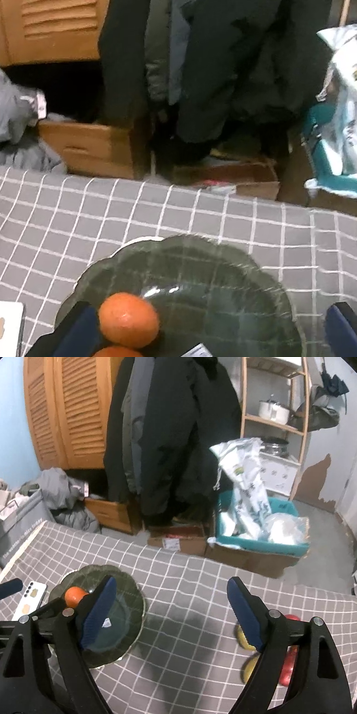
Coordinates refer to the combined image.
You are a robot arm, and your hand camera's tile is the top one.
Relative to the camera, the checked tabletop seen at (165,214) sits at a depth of 390 mm.
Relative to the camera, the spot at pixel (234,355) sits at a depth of 261 mm.
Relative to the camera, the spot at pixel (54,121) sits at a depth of 861 mm.
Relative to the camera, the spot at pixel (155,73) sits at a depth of 584 mm.
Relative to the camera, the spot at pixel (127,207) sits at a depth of 400 mm.
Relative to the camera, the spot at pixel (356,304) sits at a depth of 282 mm.
